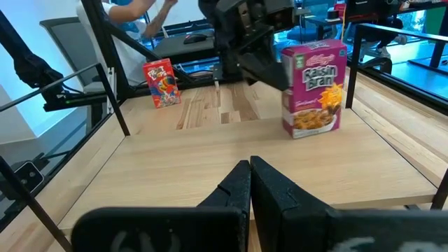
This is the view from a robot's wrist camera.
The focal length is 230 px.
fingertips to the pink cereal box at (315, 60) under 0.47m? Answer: yes
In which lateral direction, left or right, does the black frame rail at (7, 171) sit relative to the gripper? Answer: left
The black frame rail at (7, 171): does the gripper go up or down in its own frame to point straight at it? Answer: down
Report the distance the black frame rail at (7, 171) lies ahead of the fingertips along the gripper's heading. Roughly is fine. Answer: 4in
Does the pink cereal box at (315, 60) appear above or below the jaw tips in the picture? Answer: above
